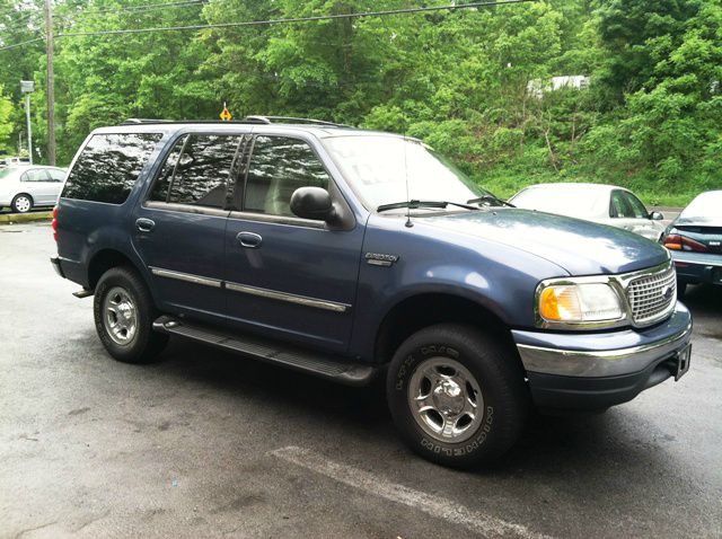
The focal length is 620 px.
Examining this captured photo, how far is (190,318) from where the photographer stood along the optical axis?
4828mm

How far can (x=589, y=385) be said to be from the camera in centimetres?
306

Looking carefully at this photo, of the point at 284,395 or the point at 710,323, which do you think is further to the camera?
the point at 710,323

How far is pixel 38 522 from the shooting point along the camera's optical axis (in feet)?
9.46

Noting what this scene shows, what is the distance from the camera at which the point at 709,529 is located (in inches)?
114

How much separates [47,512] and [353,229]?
7.15ft

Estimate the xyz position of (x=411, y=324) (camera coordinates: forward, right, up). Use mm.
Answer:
(3783, 308, -336)

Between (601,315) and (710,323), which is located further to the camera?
(710,323)

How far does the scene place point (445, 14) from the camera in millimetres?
33156

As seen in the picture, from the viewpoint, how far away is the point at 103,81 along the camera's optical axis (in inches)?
1415

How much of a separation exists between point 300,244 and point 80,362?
2.60 m

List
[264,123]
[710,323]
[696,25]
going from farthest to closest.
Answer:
[696,25] > [710,323] > [264,123]

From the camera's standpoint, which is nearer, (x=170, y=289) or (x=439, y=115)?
(x=170, y=289)

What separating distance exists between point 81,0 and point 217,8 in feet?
87.7

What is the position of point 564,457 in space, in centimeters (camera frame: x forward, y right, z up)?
(366, 121, -112)

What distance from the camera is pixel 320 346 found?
3.97m

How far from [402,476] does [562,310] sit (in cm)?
125

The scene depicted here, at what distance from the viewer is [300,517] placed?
2953 mm

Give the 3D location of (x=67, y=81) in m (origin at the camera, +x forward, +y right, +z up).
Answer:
(47.28, -22.55, 14.41)

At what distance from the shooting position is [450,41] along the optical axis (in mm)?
31938

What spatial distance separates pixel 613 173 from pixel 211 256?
872 inches

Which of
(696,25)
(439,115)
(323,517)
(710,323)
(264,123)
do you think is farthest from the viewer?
(439,115)

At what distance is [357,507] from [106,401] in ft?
7.44
